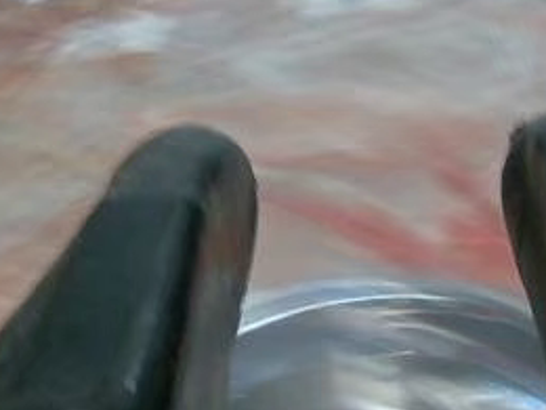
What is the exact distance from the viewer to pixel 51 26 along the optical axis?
89.8 cm

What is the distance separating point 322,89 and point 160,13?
1.184 feet

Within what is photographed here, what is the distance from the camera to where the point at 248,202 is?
9.9cm

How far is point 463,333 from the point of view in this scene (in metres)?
0.23

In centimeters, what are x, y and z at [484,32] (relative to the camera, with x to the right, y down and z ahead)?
(14.7, -12.0, 58.6)

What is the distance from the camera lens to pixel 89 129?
0.57 metres

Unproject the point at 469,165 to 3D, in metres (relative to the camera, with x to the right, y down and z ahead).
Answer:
(0.093, -0.019, 0.395)

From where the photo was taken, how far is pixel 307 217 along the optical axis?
0.38 m

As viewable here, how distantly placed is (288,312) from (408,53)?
0.36 metres

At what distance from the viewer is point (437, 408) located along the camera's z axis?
0.733 feet

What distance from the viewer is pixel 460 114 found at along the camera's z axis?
0.46 metres

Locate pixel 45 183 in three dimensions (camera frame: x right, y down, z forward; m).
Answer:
(-0.128, -0.011, 0.497)

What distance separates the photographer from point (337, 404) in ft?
0.76

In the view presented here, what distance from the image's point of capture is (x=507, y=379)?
0.730ft
